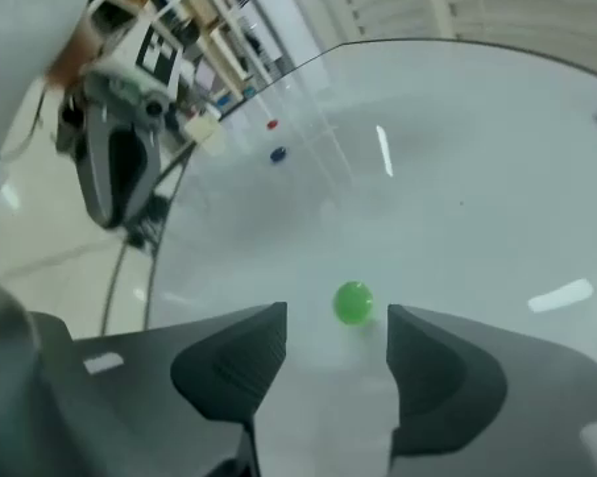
The small round green magnet at [353, 305] lies at roughly 12.5cm from the camera.
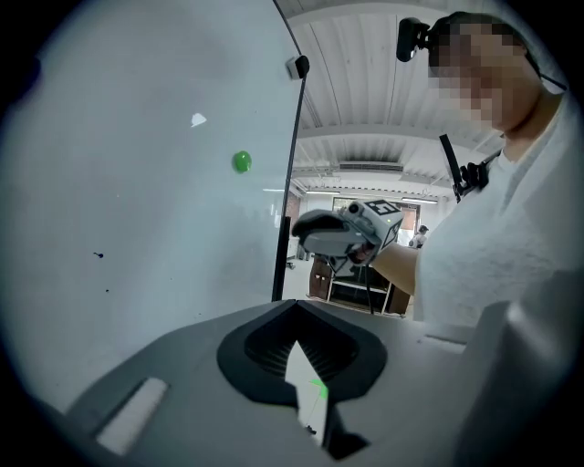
The green magnet at [241, 160] lies at roughly 18.1cm from the camera.
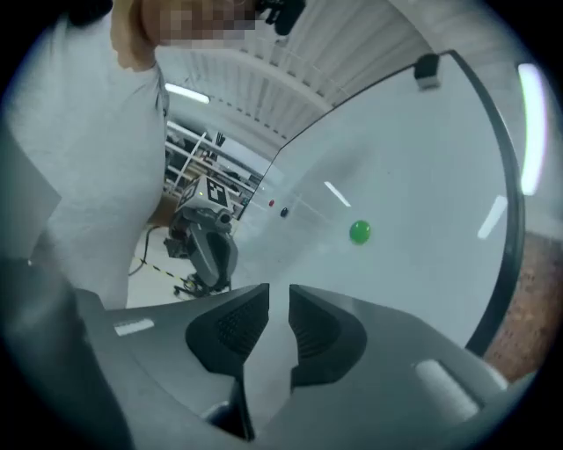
The green magnet at [361, 232] lies at roughly 17.4cm from the camera.
